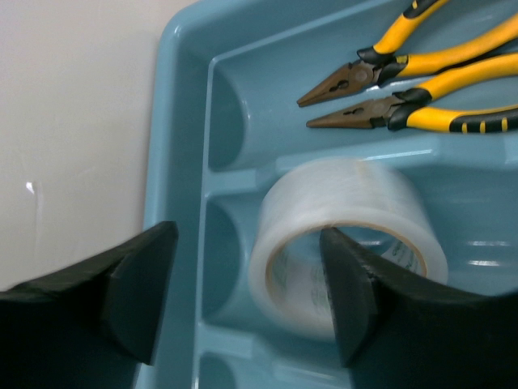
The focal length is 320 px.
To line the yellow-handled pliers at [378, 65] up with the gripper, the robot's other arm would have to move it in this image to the left.
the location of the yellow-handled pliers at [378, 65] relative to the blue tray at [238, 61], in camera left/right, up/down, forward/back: 4.1 in to the right, 0.8 in down and 1.7 in back
